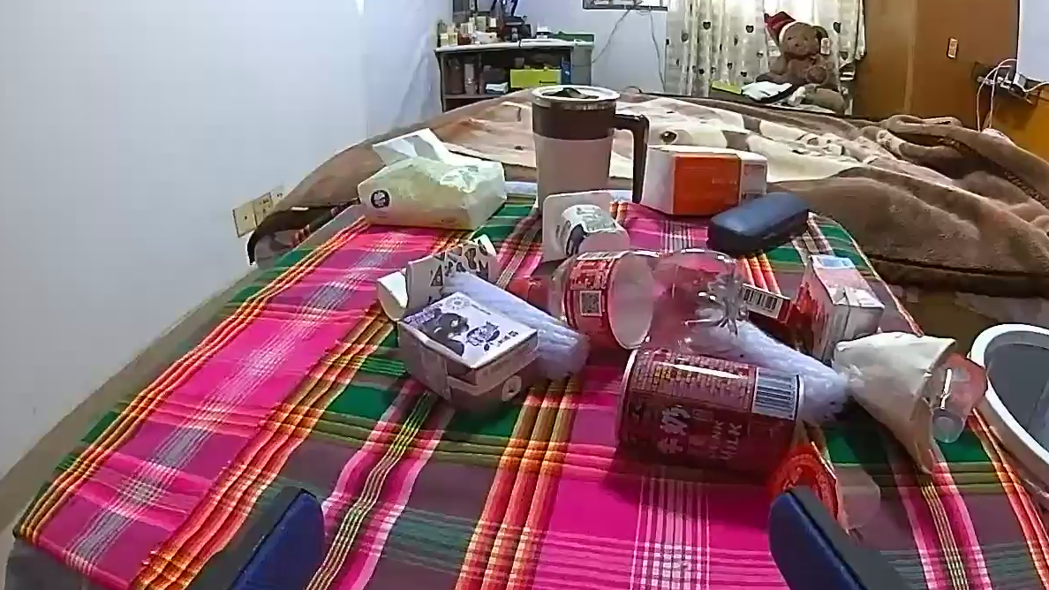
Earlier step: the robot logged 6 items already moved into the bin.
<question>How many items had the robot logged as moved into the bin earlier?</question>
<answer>6 items</answer>
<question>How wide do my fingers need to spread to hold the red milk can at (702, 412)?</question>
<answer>2.0 inches.</answer>
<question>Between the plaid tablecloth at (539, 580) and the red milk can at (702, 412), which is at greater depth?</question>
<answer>The red milk can.</answer>
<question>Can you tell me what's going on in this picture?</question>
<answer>A cluttered pile of empty-looking containers, small boxes and plastic bottles lies on a colourful plaid cloth in a bedroom-like room, with two dark blue gripper fingers at the bottom edge.</answer>
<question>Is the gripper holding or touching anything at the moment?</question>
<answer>The gripper's fingers are open and it isn't holding anything.</answer>
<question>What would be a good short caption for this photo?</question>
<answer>Assorted packaging and household items scattered on a bright plaid cloth.</answer>
